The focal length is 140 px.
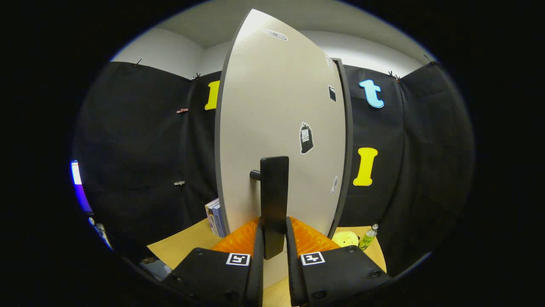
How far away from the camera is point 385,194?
2.599 ft

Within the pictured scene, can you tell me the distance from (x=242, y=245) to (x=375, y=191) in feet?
3.534

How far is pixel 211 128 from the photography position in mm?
929

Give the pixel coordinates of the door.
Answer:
(281, 119)

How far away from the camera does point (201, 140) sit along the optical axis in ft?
3.103

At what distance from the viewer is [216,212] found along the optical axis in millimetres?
578

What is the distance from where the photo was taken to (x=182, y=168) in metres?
0.941

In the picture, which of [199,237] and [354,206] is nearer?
[199,237]

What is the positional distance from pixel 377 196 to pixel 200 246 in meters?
1.212

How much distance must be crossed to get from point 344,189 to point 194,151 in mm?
1046

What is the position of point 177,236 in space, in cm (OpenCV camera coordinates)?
(-56.0, 50.2, 51.5)

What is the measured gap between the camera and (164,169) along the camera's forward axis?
784mm

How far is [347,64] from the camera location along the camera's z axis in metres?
0.718

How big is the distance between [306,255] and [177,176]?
114.8 cm

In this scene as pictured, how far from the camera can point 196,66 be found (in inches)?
36.04

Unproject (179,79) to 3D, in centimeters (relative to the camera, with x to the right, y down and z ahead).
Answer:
(-83.7, -79.4, 78.4)

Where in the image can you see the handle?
(273, 204)

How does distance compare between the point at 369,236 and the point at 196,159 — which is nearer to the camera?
the point at 369,236

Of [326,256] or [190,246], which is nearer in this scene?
[326,256]
